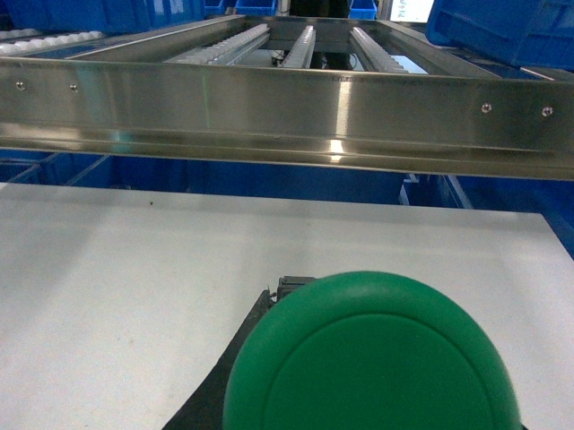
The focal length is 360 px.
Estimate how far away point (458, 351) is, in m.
0.063
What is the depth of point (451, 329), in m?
0.064
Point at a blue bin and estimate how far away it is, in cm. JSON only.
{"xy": [502, 28], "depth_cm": 40.6}
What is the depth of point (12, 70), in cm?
35.9
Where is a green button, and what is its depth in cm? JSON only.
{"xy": [371, 358], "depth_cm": 6.3}
